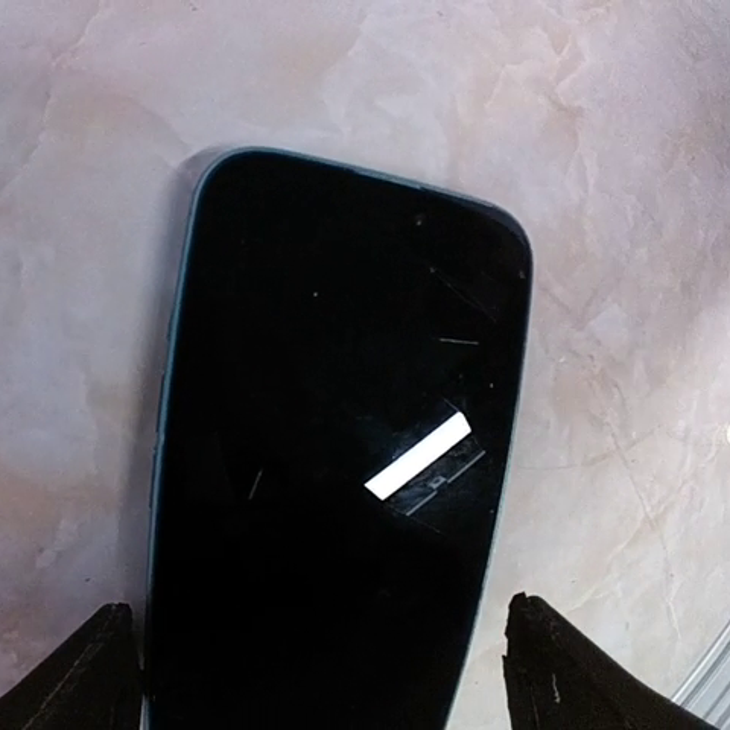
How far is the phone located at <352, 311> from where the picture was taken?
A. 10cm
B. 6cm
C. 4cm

A

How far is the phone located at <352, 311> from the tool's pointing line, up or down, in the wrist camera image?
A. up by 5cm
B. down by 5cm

A

